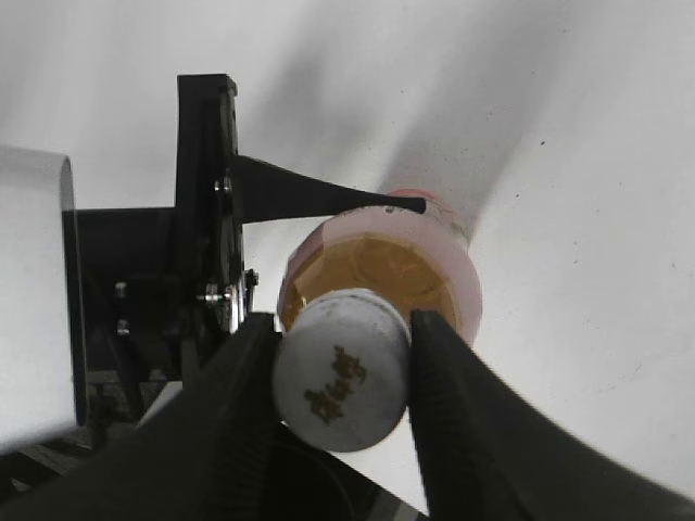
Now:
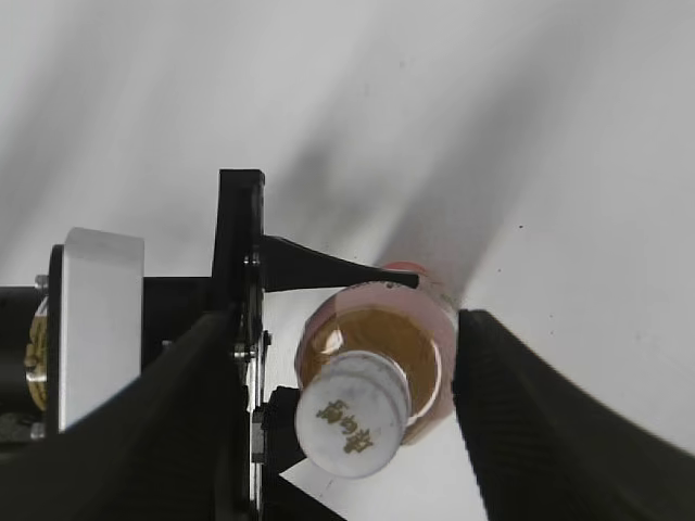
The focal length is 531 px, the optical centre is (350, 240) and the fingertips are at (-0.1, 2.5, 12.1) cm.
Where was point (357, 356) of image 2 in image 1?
[346, 300]
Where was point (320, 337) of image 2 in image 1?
[305, 274]
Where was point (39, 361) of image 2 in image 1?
out of view
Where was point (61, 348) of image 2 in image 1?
out of view
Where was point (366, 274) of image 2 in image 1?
[362, 199]
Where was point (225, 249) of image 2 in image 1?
[189, 173]
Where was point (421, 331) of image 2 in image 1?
[428, 265]
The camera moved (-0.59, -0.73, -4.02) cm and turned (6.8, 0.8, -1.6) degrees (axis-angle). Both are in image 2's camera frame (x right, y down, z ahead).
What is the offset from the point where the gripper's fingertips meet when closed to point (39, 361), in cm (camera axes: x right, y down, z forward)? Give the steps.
In image 1: out of view, so can't triangulate
Estimated depth ≈ 22.1 cm
Right of the camera = (x − centre x) × depth ÷ focal length = (39 − 350) × 22.1 ÷ 531 = -12.9 cm
Down from the camera = (y − centre y) × depth ÷ focal length = (361 − 240) × 22.1 ÷ 531 = 5.0 cm
Offset = (right, down, depth) − fingertips = (-12.9, 5.0, 22.1) − (-0.1, 2.5, 12.1) = (-12.8, 2.5, 10.0) cm
Would the fingertips close on that exact spot? no
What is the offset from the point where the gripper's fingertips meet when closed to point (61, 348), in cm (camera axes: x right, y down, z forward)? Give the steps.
In image 1: out of view, so can't triangulate
Estimated depth ≈ 16.1 cm
Right of the camera = (x − centre x) × depth ÷ focal length = (61 − 350) × 16.1 ÷ 531 = -8.8 cm
Down from the camera = (y − centre y) × depth ÷ focal length = (348 − 240) × 16.1 ÷ 531 = 3.3 cm
Offset = (right, down, depth) − fingertips = (-8.8, 3.3, 16.1) − (-0.1, 2.5, 12.1) = (-8.7, 0.8, 4.0) cm
Would the fingertips close on that exact spot? no
